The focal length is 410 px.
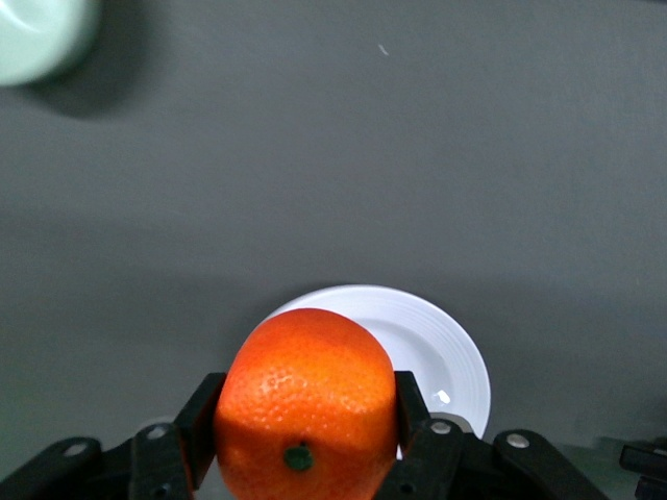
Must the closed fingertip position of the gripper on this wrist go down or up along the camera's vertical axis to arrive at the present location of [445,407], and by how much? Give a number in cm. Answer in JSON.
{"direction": "down", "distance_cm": 7.6}

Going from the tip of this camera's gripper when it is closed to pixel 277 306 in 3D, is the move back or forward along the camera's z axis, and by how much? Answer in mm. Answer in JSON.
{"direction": "forward", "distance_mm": 201}

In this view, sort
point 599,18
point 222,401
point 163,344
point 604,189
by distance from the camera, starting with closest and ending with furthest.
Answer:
point 222,401 → point 599,18 → point 604,189 → point 163,344

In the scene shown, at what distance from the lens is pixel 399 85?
31.5 centimetres

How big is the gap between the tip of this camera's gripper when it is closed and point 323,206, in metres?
0.20

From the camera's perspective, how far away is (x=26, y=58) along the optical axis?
292 mm

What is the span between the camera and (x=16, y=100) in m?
0.32

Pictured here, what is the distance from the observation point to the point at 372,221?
34.3 centimetres

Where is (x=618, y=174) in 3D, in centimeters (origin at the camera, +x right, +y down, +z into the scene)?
(23.2, -6.6, 32.9)

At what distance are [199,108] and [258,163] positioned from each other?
62mm

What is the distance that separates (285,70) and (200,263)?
6.94 inches

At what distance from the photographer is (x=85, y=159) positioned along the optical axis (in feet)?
1.09

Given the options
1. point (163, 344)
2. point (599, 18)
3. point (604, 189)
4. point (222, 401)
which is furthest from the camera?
point (163, 344)

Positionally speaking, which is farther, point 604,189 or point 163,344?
point 163,344

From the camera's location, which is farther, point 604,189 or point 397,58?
point 604,189

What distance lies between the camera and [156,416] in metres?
0.40

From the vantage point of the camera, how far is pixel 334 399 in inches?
4.82

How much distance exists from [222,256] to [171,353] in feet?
0.36

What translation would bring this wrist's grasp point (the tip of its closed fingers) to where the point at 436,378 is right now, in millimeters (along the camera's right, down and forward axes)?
(99, 48, 193)

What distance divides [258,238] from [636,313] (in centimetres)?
34.4

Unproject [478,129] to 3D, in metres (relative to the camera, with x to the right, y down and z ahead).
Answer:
(0.114, -0.100, 0.322)

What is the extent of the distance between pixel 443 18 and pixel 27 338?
459mm

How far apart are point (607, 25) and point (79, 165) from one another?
1.410ft

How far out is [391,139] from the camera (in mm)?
325

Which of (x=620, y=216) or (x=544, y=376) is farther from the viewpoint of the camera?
(x=544, y=376)

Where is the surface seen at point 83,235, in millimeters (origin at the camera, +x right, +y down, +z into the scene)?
(-222, -16, 351)

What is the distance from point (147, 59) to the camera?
1.013 ft
